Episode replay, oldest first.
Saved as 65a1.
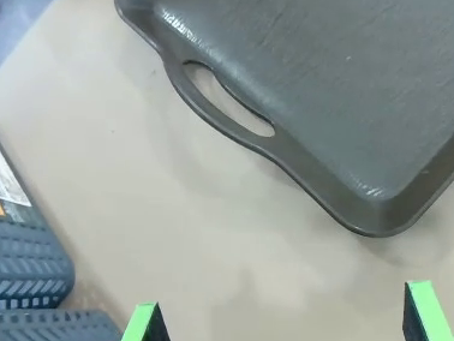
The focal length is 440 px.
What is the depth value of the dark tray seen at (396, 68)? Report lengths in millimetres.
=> 269 mm
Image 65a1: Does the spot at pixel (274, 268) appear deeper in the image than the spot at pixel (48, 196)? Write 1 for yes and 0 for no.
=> 0
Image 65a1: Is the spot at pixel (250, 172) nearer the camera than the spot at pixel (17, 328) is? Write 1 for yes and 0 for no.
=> 0
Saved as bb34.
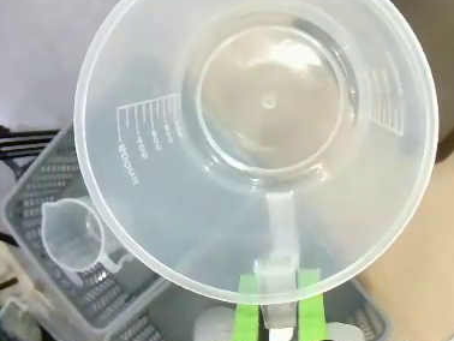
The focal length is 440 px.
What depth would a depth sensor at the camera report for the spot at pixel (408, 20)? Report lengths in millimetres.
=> 549 mm
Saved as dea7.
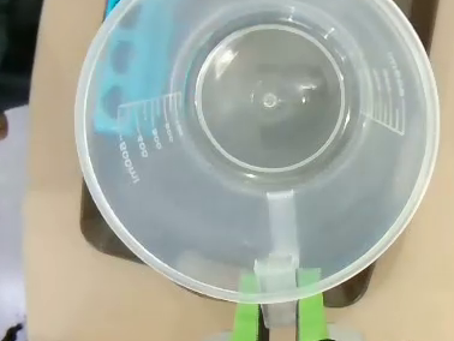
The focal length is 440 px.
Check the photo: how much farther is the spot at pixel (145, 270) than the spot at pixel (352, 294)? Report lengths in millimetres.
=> 66 mm
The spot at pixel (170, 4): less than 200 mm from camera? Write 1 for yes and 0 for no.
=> 1
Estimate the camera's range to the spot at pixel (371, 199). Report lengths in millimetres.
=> 134 mm
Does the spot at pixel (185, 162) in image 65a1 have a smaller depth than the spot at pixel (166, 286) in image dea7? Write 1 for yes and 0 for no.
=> 1
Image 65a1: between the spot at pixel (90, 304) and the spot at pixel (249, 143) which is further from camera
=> the spot at pixel (90, 304)
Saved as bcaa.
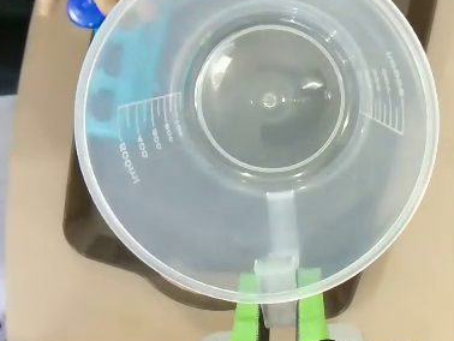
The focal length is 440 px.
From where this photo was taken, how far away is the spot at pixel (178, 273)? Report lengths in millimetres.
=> 121 mm
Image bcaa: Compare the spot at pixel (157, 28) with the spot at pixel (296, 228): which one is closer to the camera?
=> the spot at pixel (157, 28)
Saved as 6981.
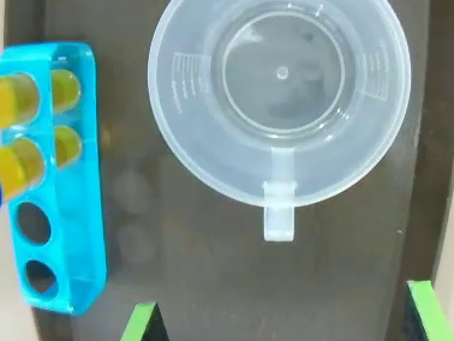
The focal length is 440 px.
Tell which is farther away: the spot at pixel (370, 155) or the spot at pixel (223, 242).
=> the spot at pixel (223, 242)
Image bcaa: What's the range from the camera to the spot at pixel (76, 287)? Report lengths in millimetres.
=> 457 mm
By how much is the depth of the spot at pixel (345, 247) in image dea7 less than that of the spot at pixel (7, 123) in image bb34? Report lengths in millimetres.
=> 1583 mm
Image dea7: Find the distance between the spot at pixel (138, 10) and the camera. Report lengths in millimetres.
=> 106 mm
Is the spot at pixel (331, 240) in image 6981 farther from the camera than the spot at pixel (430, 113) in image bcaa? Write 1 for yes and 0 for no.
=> 1
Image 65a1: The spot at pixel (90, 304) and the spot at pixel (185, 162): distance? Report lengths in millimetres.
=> 133 mm
